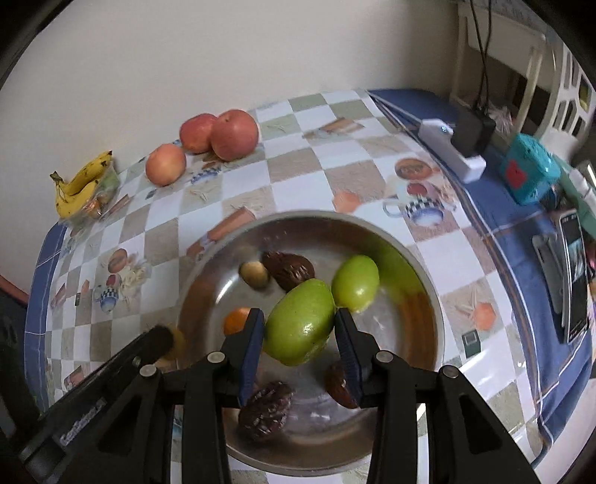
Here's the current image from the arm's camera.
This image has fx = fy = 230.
Say the depth of the point at (328, 94).
~350 mm
distance from the point at (157, 192) to the large green fruit located at (300, 322)? Not visible? Then just say 'skip'.
~340 mm
Guess how far the steel bowl located at (428, 298) is from the lens. Not visible? Then just say 'skip'.
~155 mm
